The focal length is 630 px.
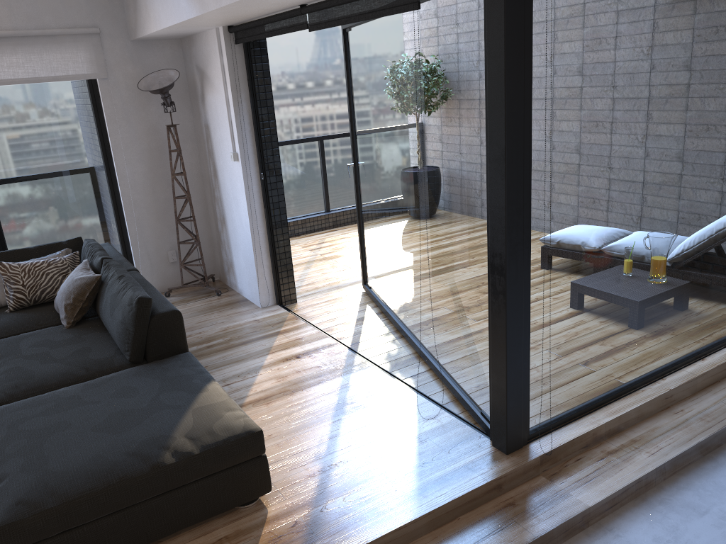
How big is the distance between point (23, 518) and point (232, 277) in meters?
3.30

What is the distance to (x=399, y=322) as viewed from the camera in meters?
4.33

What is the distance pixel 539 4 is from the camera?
2.38 meters

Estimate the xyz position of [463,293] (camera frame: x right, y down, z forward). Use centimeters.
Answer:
(50, 6, 311)

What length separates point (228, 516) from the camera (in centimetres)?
259

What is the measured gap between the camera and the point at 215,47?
4.46 metres

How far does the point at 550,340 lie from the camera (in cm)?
287

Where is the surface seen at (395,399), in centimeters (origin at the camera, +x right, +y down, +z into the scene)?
(18, 64, 339)

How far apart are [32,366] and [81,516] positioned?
4.23ft

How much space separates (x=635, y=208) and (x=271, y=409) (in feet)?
6.91

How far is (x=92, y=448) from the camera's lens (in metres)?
2.45

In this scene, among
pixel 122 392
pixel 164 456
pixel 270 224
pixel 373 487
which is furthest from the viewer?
pixel 270 224

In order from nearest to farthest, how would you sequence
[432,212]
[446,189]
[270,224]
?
[446,189]
[432,212]
[270,224]

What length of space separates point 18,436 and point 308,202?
498cm

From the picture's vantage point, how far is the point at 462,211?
2.96m

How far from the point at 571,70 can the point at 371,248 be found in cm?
245

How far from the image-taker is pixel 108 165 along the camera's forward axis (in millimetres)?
5068

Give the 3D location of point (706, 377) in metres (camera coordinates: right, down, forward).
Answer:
(1.88, 0.53, 3.44)

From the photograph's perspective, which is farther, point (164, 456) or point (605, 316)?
point (605, 316)

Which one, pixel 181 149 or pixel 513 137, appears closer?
pixel 513 137

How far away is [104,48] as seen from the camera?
189 inches

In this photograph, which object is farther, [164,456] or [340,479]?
[340,479]

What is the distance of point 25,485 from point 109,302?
1459 millimetres
